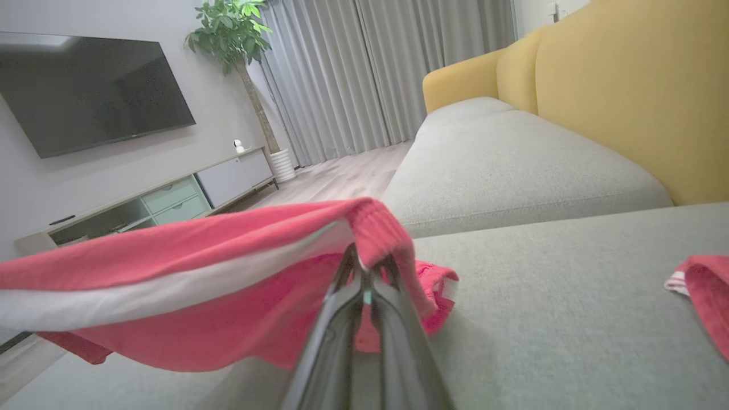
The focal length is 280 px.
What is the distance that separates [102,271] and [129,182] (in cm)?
242.6

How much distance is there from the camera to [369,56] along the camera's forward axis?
10.653 feet

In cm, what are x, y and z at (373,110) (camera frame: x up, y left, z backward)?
(147.1, -11.3, -351.3)

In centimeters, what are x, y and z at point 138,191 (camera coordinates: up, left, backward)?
(24.3, 151.0, -183.5)

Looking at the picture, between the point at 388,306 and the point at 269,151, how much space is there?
10.865 feet

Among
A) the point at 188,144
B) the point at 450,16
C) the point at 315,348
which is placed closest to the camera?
the point at 315,348

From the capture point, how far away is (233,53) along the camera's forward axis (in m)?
2.85

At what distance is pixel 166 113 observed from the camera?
2.23m

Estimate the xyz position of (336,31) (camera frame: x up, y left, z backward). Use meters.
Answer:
(2.277, 0.331, -3.212)

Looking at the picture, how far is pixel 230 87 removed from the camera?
3.02 m

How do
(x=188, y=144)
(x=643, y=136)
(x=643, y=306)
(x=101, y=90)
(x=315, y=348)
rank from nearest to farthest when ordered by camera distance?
(x=315, y=348) < (x=643, y=306) < (x=643, y=136) < (x=101, y=90) < (x=188, y=144)

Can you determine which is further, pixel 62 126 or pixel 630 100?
pixel 62 126

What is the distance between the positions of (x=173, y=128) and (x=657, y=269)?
2875 millimetres

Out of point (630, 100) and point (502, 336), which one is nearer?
point (502, 336)

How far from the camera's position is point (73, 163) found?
167.3 cm

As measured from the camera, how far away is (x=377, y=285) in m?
0.08

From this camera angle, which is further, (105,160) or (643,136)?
(105,160)

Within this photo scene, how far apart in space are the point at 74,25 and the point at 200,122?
3.361ft

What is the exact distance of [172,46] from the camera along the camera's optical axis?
7.966 ft

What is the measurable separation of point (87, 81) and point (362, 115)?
8.518 ft

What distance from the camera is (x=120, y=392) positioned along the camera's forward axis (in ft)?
0.95

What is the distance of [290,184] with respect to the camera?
3.19 meters

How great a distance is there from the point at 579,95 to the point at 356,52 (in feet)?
10.06
